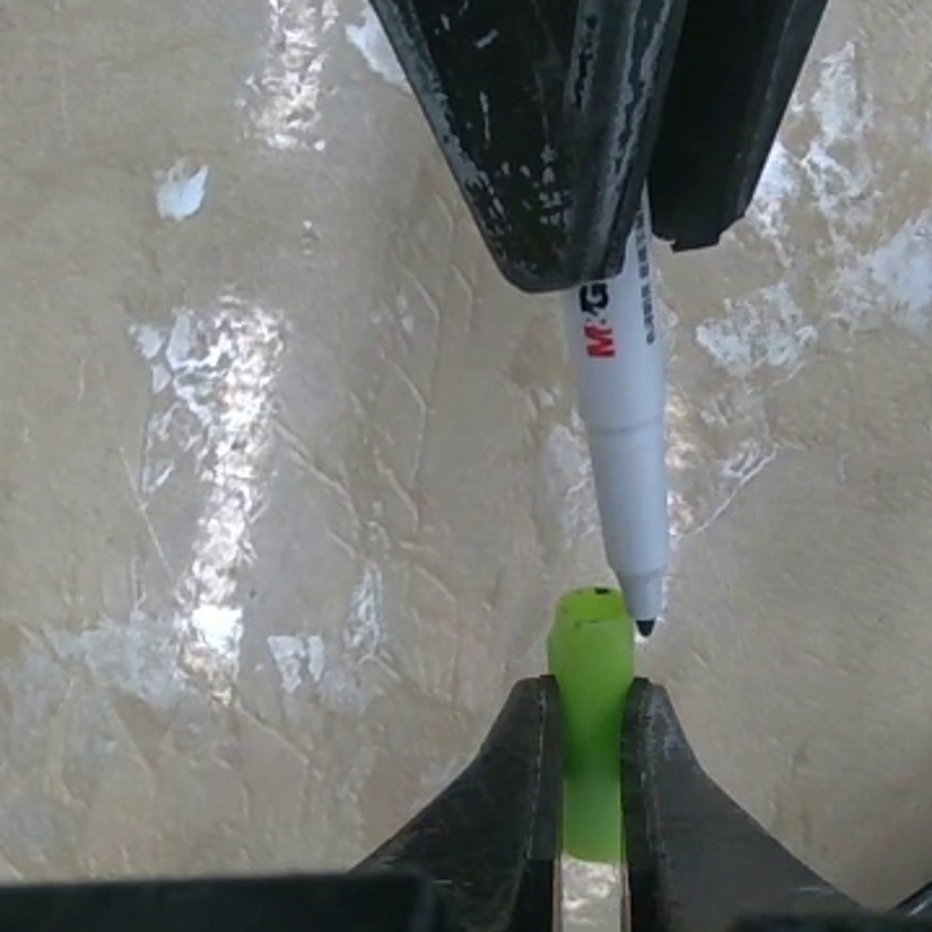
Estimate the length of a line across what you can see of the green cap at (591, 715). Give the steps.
Real size ≈ 3.9 cm
Edges: (591, 588), (591, 860)
Size in the image = 860 − 588 = 272 px
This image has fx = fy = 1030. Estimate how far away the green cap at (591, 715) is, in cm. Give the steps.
Distance = focal length × real size ÷ size in the image = 1030 × 3.9 ÷ 272 = 14.8 cm
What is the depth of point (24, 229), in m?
0.175
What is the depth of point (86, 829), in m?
0.188
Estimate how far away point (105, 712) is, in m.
0.186
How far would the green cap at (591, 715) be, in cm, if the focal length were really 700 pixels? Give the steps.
Distance = focal length × real size ÷ size in the image = 700 × 3.9 ÷ 272 = 10.0 cm
